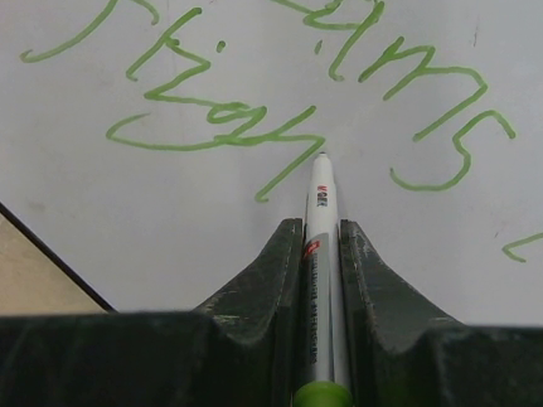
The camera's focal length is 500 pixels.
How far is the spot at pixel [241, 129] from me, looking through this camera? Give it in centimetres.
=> 20.2
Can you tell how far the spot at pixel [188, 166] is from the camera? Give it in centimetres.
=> 21.9
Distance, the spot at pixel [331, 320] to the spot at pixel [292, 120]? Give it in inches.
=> 4.3
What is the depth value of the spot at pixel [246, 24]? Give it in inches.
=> 7.1
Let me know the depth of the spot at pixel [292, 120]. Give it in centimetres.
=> 19.2
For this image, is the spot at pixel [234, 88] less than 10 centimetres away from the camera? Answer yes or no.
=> no
